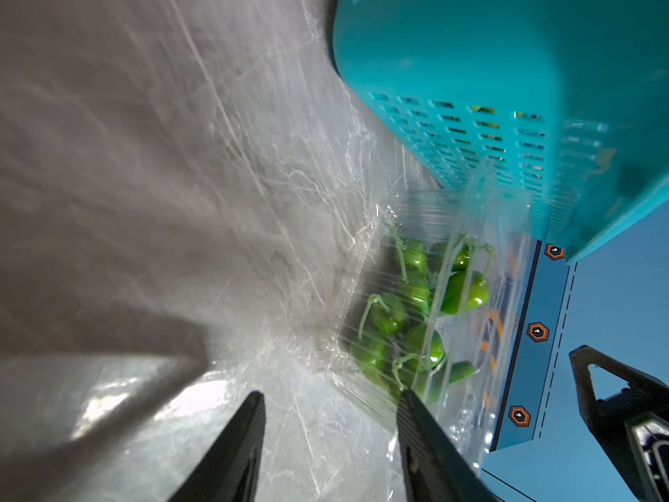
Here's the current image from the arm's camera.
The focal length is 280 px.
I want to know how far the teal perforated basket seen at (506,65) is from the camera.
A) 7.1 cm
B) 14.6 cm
A) 7.1 cm
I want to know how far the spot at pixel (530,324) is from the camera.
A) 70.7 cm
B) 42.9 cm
A) 70.7 cm
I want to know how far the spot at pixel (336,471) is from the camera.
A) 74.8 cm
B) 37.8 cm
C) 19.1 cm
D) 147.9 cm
C) 19.1 cm
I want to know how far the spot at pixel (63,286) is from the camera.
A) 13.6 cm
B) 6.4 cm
B) 6.4 cm
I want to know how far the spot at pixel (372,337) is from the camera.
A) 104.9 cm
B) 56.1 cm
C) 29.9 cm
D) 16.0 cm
D) 16.0 cm
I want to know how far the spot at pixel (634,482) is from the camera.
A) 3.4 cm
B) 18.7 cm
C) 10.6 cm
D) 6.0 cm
B) 18.7 cm
